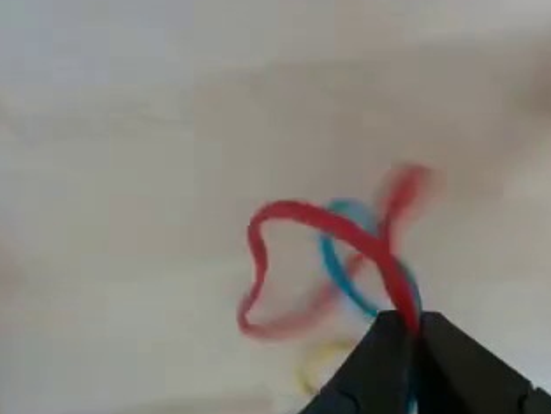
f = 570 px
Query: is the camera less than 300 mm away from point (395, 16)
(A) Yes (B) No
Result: (A) Yes
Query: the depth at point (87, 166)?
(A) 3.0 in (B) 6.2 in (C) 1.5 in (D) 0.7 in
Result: (B) 6.2 in
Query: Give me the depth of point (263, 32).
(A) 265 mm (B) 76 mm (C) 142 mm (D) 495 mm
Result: (C) 142 mm
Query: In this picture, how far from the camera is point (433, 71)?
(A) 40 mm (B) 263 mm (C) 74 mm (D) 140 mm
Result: (D) 140 mm
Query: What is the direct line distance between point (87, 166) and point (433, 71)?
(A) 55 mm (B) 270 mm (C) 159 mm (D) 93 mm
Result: (D) 93 mm
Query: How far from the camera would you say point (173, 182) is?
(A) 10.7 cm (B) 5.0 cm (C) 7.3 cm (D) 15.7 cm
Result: (D) 15.7 cm
